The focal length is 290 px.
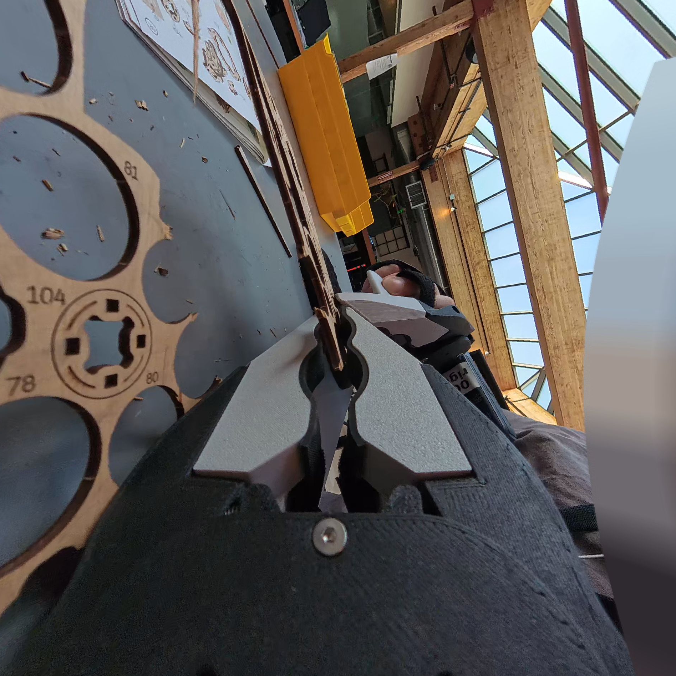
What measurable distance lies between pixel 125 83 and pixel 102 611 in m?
0.172

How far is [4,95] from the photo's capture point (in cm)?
7.2

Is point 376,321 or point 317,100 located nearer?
point 376,321

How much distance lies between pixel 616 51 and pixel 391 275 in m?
6.209

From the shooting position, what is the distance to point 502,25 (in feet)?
11.703

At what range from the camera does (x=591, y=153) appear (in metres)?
3.626

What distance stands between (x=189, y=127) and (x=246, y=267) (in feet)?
0.260

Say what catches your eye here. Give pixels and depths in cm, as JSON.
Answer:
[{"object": "thin laser-cut wooden sheet", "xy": [292, 202], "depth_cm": 9.7}, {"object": "punched-out plywood sheet", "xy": [89, 328], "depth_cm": 7.8}, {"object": "yellow bin", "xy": [326, 143], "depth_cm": 52.5}, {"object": "grey table", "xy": [225, 224], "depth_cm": 17.0}, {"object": "instruction booklet", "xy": [188, 42], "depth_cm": 16.7}]

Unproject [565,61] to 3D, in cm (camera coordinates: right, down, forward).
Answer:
(333.7, -404.7, 418.7)

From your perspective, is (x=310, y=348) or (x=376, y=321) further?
(x=376, y=321)

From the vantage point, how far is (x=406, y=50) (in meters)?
3.796

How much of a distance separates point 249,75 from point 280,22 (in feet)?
8.627

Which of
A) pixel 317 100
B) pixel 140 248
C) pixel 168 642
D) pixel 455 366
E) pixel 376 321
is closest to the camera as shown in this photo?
pixel 168 642

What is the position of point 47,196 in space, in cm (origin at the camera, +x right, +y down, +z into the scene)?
(-7.7, -3.8, 7.6)

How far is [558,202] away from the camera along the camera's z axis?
147.72 inches

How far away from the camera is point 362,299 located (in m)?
0.165

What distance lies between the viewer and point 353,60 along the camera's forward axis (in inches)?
152.06

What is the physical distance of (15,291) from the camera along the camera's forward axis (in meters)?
0.063
